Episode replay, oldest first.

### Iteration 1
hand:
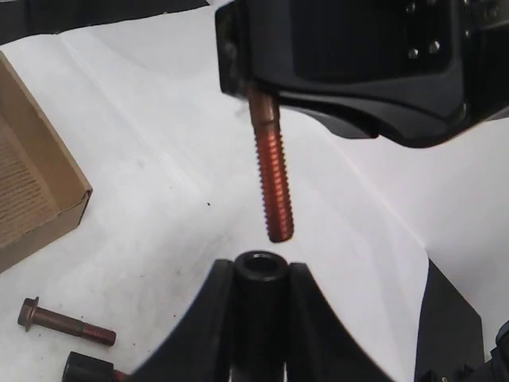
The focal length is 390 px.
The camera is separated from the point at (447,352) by 18.0 inches.

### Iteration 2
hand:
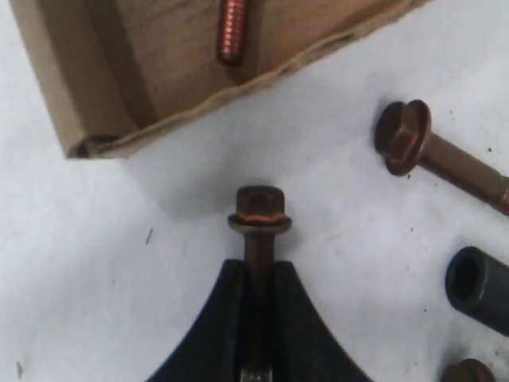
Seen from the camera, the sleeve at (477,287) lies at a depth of 4.8 inches.
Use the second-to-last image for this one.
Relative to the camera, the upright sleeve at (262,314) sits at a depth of 3.8 inches.
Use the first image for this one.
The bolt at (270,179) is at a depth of 4.0 inches.

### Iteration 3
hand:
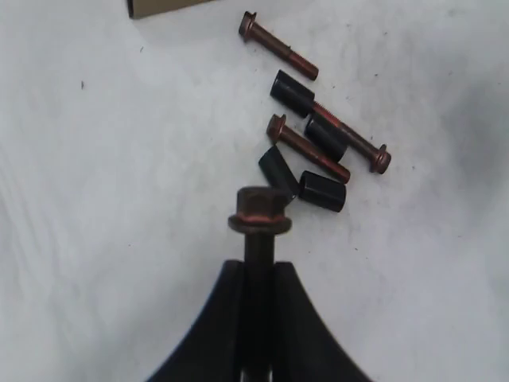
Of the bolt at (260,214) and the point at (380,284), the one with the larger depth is the point at (380,284).
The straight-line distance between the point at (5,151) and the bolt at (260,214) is 9.3 inches.
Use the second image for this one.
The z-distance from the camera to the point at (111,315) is 4.6 inches.
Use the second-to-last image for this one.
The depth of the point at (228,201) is 4.7 inches.
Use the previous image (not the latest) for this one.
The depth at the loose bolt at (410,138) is 4.4 inches.
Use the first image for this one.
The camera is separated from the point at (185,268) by 13.1 inches.
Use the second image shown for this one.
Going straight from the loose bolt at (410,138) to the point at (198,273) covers 2.9 inches.
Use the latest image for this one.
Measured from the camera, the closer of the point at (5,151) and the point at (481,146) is the point at (5,151).
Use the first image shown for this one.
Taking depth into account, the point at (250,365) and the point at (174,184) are 11.5 inches apart.
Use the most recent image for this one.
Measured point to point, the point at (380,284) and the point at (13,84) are 11.3 inches apart.
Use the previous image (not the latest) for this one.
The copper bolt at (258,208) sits 4.1 inches from the camera.
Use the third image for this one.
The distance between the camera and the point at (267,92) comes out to 11.9 inches.
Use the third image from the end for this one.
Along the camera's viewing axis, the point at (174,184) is 14.9 inches out.
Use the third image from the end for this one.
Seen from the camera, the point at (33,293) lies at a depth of 10.4 inches.
